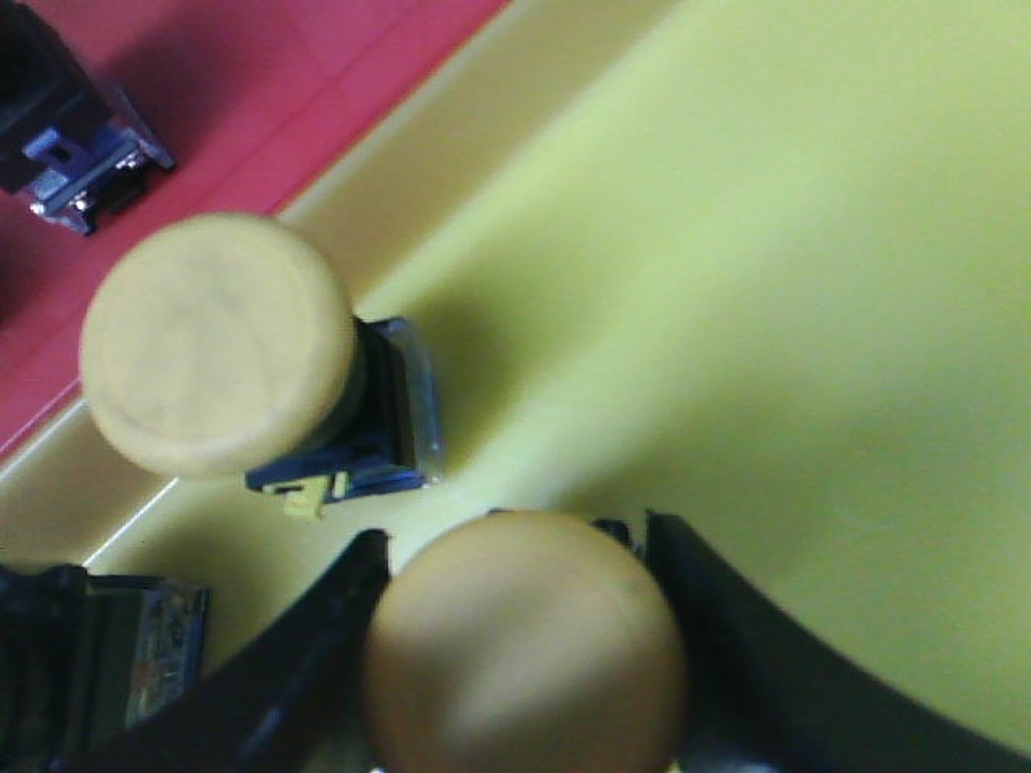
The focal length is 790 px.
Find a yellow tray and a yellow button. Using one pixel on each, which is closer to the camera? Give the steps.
Yellow tray: pixel (699, 248), depth ~ 18.0 cm
Yellow button: pixel (216, 355), depth ~ 10.6 cm
Compare the depths: 10.6 < 18.0
Closer: yellow button
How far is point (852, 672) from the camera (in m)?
0.074
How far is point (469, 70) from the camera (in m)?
0.170
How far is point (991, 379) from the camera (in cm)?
16.4
